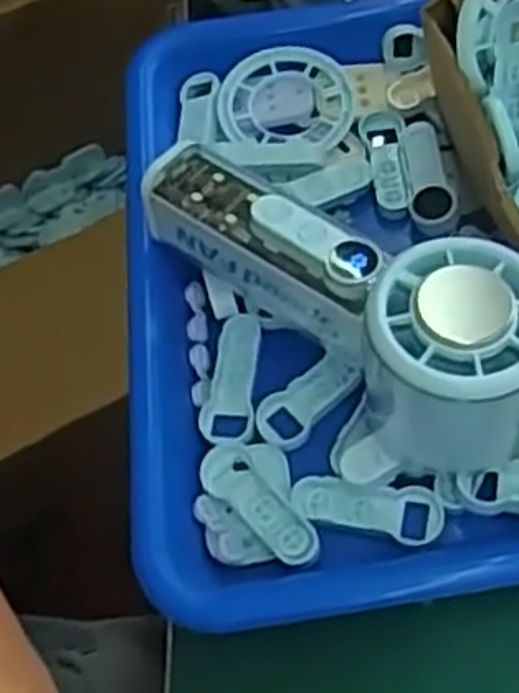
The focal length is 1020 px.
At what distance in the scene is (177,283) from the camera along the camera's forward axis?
0.392m

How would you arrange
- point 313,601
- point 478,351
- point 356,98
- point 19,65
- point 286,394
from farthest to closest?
point 19,65 → point 356,98 → point 286,394 → point 313,601 → point 478,351

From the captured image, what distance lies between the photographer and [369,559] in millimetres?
331

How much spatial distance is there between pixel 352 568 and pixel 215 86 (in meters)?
0.209

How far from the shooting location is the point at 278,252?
33.9 centimetres

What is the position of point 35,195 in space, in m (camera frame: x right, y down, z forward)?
(-0.198, -0.135, 0.912)

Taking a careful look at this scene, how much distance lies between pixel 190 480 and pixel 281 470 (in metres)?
0.031

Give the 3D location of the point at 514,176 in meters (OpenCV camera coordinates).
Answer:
(0.086, -0.057, 0.331)

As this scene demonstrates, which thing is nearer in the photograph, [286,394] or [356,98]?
[286,394]

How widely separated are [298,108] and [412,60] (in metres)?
0.055

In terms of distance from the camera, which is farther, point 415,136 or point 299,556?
point 415,136

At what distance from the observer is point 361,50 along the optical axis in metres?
0.429

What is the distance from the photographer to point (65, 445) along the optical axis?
577mm

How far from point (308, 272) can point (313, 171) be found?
0.079 m

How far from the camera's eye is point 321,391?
37.0 centimetres

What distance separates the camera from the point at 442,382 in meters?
0.292

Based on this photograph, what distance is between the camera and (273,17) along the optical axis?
0.425m

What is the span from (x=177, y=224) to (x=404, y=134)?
0.361ft

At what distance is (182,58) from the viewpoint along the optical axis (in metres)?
0.427

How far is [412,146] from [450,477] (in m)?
0.139

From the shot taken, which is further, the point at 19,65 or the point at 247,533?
the point at 19,65

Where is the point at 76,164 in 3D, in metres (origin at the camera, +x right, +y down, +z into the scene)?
(-0.164, -0.165, 0.918)

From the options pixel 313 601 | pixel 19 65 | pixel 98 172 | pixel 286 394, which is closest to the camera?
pixel 313 601
